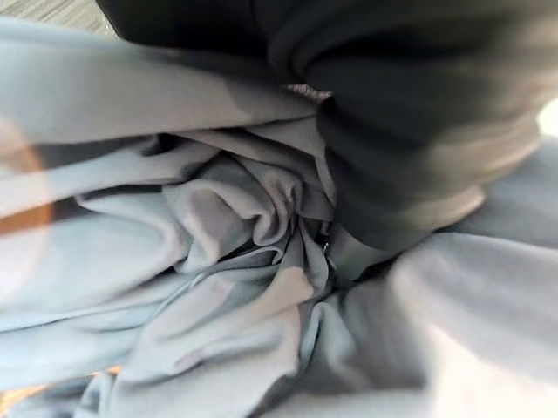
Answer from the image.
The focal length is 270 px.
Compare pixel (321, 197) with pixel (323, 52): which one is closer to the camera?
Answer: Pixel (323, 52)
What's the camera's distance to pixel (213, 82)? Round it.
Answer: 7 centimetres
How much distance separates the camera from pixel (454, 192)? Round it.
Answer: 6 centimetres
Depth estimate for pixel (193, 53), please. Round it.
Answer: 7 centimetres
If I drew a straight line from pixel (497, 172) to pixel (454, 192), how long would it be? Round it.
Answer: 1 centimetre
How far is pixel (497, 172) from where the picture was taken? Round it.
Answer: 6 centimetres
Quick one: depth of pixel (112, 101)? Round it.
Answer: 6 centimetres
